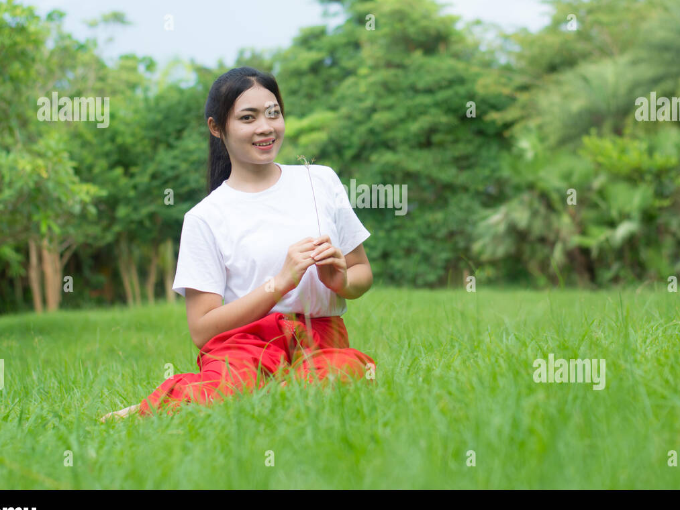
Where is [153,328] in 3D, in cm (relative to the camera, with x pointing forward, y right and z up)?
(821, -216, -85)

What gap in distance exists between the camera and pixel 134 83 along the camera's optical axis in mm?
24624

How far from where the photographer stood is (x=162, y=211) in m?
18.3

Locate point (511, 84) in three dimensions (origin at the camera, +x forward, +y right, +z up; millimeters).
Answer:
(18600, 4677, 4630)

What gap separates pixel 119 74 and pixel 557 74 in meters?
13.9

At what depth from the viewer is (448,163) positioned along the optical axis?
1936 cm

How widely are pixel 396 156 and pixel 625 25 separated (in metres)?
7.38

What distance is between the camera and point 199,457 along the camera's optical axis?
1741 millimetres

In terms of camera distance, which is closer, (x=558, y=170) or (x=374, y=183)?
(x=558, y=170)

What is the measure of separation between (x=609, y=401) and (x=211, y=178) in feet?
6.00

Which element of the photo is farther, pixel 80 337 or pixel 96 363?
pixel 80 337

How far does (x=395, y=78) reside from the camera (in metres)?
19.2

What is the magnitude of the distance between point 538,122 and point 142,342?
14264 mm

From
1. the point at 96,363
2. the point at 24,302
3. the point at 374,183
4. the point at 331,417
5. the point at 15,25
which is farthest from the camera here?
the point at 24,302

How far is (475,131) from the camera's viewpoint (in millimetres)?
20495

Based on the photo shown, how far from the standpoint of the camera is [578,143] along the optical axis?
16556 mm

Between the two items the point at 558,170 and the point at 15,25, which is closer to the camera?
the point at 15,25

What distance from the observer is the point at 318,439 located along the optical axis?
1.75 meters

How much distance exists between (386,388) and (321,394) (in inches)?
9.1

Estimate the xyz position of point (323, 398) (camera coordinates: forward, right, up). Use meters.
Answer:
(2.04, -0.05, -0.42)

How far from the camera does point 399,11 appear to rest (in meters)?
19.5

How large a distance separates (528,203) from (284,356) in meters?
15.1

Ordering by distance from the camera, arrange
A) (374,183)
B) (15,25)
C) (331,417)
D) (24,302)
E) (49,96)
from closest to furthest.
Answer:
(331,417) → (15,25) → (49,96) → (374,183) → (24,302)
